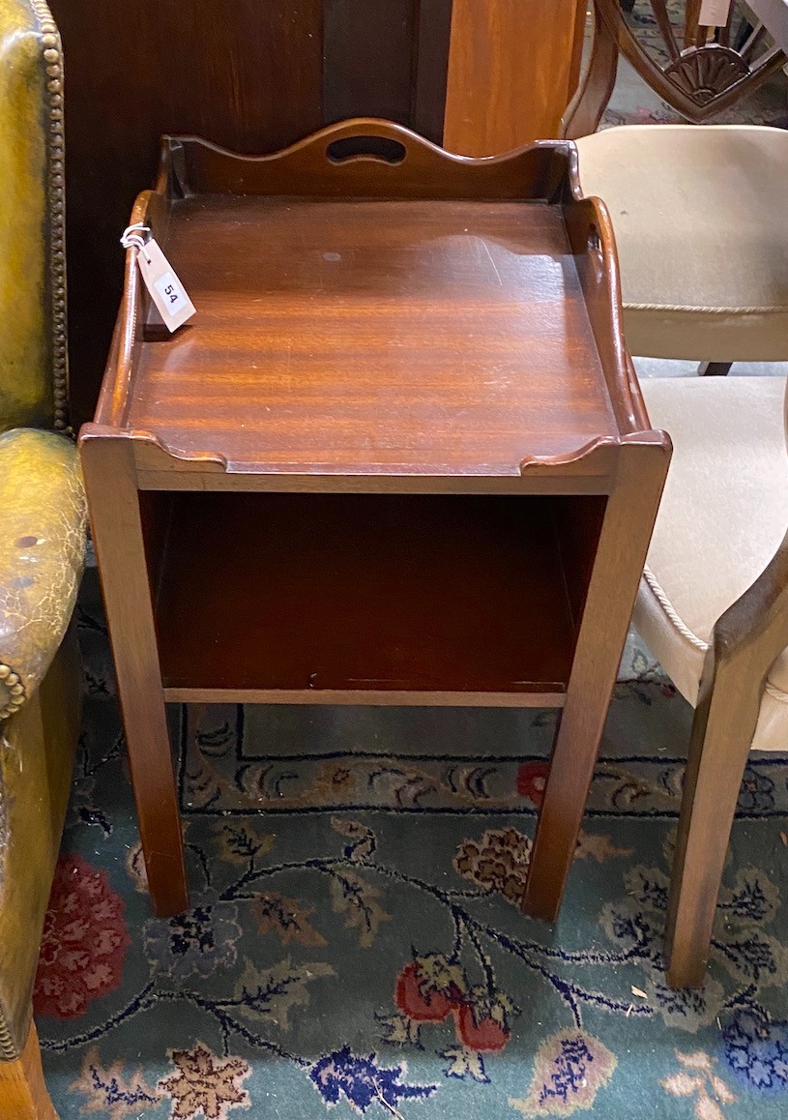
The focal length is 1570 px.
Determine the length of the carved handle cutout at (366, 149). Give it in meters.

0.07m

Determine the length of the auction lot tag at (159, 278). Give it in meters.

0.09m

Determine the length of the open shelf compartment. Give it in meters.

0.37m

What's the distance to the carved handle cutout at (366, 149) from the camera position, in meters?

1.48m

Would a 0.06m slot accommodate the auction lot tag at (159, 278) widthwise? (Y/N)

Y

